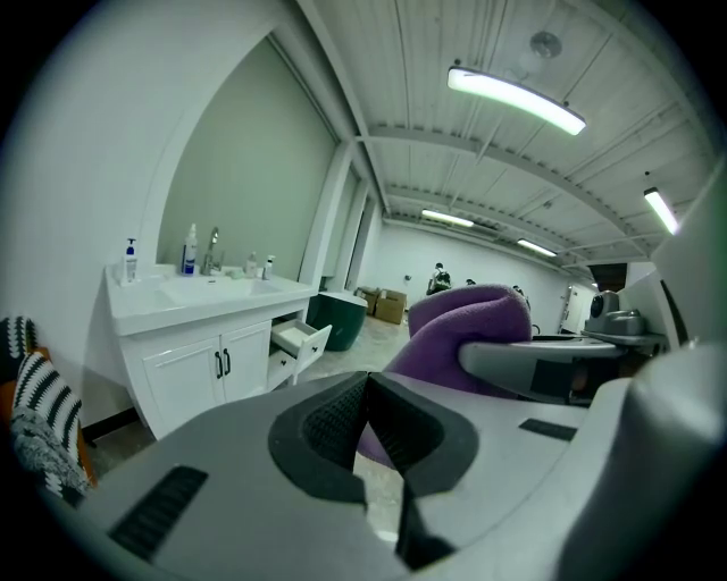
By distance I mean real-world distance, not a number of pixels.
Prompt: For the log: distance between the point at 459,313 and the point at 361,274? Reply in plain English.
Response: That's roughly 3.81 metres.

Prompt: Distance from the point at 489,153 to the towel at 466,330? Reply in plain English.
Response: Roughly 2.52 metres in a straight line.

Prompt: Tell me the distance between the camera and the towel at 466,330. Reply in plain English.
Response: About 0.11 metres.

Prompt: Has the point at 361,274 got more than 2.1 metres of space between it and the camera? Return a boolean.
Response: True

Prompt: hey which is further back, the point at 354,344 or the point at 459,313
Reply in plain English.
Response: I think the point at 354,344.

